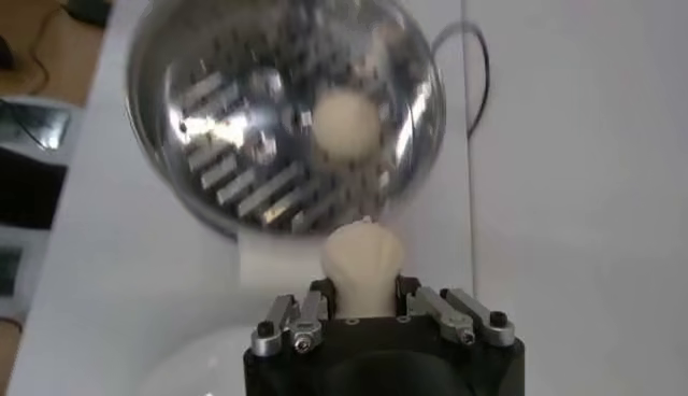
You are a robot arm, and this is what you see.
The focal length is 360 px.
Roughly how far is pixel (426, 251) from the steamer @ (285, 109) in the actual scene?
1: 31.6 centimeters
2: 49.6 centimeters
1
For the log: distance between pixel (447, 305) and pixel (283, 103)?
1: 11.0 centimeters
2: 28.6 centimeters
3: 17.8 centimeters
2
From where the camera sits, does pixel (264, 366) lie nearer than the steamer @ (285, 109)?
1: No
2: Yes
2
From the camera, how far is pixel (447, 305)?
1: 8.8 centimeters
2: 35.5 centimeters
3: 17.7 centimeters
3
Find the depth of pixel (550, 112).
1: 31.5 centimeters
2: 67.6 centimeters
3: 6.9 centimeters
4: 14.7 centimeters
2
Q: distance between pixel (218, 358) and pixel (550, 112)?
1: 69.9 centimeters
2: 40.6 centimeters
1
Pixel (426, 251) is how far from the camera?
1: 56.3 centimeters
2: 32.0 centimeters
1
